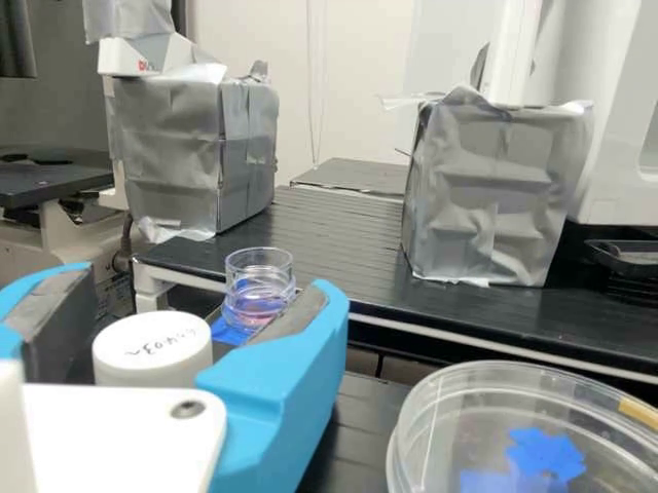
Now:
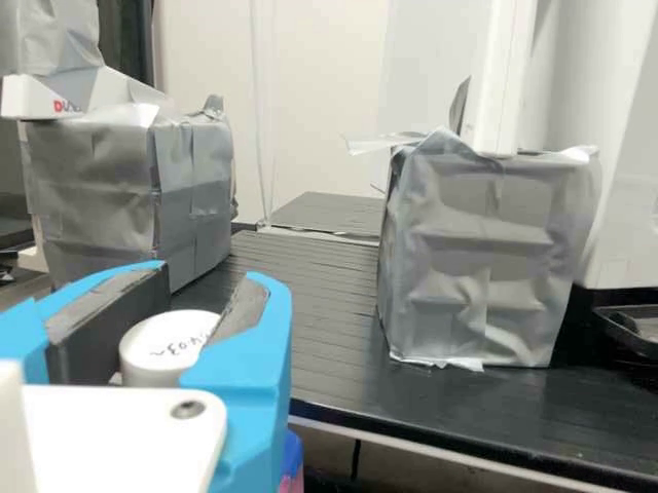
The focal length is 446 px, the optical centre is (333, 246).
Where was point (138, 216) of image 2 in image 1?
[206, 159]
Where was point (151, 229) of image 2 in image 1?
[217, 171]
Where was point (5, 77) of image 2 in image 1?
[101, 40]
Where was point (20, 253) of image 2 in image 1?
[100, 193]
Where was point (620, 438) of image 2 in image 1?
[595, 330]
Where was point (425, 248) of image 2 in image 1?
[445, 184]
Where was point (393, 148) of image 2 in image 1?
[421, 104]
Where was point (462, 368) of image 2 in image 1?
[471, 284]
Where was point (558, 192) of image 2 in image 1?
[557, 139]
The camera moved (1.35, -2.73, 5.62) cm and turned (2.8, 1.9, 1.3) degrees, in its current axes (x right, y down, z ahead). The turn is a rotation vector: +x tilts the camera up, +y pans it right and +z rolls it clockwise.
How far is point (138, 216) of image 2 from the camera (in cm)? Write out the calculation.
Match in image 1: (206, 159)
Lens distortion: small
Without the rotation = (206, 159) rotated by (-2.8, -1.9, -1.3) degrees = (189, 184)
Shift in x = 189 - 138 = 51 px
Pixels from centre = 189 - 333 = -144 px
Depth = (focal length · move right - pixels from centre · move ahead) / shift = (446 · 1.35 - (-144) · 5.62) / 51 = (602.1 - (-809.28)) / 51 = 1411.38 / 51 = 27.7 cm
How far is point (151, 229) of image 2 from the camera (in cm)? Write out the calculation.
Match in image 1: (217, 171)
Lens distortion: small
Without the rotation = (217, 171) rotated by (-2.8, -1.9, -1.3) degrees = (200, 195)
Shift in x = 200 - 151 = 49 px
Pixels from centre = 200 - 333 = -133 px
Depth = (focal length · move right - pixels from centre · move ahead) / shift = (446 · 1.35 - (-133) · 5.62) / 49 = (602.1 - (-747.46)) / 49 = 1349.56 / 49 = 27.5 cm
